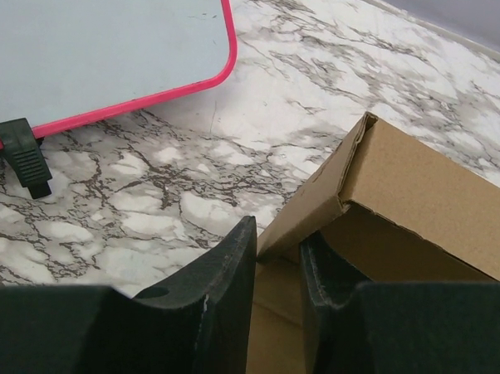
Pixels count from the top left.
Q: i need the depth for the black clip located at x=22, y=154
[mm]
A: It's about 165 millimeters away.
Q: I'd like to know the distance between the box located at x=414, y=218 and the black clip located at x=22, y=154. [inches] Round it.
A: 7 inches or so.
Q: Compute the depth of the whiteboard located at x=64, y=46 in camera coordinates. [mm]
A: I'd say 176 millimeters.
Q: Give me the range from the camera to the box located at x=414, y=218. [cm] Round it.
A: Close to 9 centimeters.
